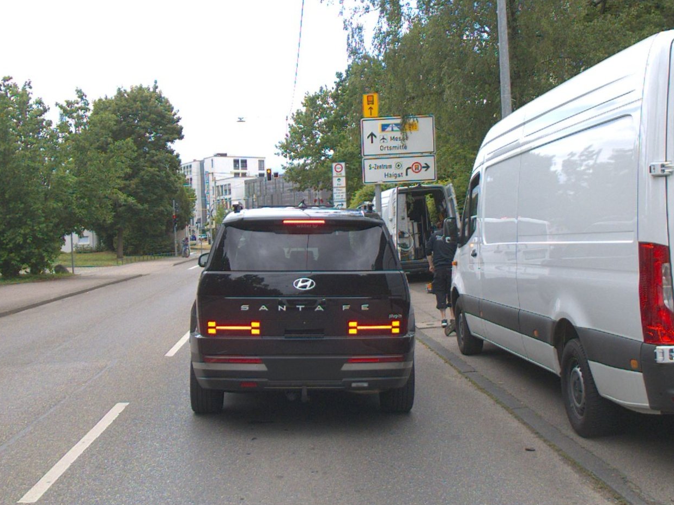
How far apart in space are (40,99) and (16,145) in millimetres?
5021

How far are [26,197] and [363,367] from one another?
29147 millimetres

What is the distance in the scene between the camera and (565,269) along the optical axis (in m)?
6.77

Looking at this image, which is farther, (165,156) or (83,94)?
(165,156)

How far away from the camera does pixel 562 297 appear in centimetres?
690

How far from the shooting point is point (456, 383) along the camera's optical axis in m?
9.11

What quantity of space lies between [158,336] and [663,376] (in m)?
9.30

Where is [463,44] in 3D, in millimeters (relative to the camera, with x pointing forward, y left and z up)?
(21246, -3056, 4780)

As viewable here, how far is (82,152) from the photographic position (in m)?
36.0

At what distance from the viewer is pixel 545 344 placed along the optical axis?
751cm

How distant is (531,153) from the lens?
781 cm

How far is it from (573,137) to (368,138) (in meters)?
17.6

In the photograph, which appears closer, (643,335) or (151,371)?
(643,335)

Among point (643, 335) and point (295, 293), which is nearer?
point (643, 335)

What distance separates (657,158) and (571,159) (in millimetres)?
1537

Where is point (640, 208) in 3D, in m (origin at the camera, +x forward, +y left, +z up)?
(5.39, -1.84, 0.26)

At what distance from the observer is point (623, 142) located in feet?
18.8

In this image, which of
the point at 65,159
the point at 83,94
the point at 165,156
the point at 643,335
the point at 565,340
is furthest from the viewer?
the point at 165,156

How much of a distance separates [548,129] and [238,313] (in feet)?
9.65

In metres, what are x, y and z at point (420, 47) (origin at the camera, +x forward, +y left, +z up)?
(23.14, -2.21, 5.16)

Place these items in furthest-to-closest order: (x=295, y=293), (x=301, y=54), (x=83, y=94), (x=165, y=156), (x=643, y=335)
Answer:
(x=165, y=156) > (x=83, y=94) > (x=301, y=54) > (x=295, y=293) > (x=643, y=335)

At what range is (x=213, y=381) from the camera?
6.77m

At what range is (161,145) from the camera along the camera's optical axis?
5949cm
